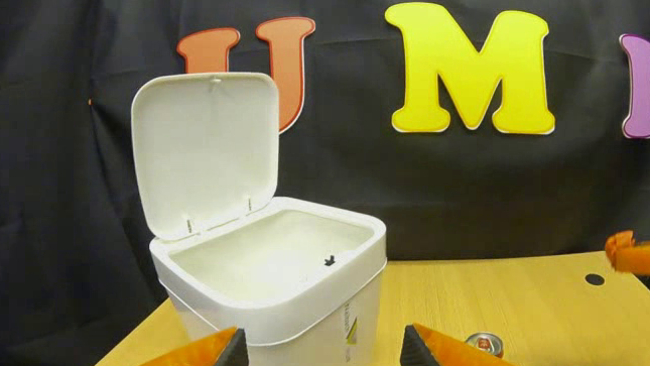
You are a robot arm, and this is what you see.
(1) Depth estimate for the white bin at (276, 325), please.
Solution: About 20.8cm.
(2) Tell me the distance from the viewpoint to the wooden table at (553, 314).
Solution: About 44.9cm.
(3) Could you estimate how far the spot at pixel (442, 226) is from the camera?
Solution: About 65.4cm.
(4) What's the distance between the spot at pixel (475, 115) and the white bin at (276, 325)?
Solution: About 55.2cm.
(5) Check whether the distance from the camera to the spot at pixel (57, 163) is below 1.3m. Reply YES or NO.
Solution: YES.
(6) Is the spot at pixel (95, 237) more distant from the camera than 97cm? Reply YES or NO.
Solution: NO.
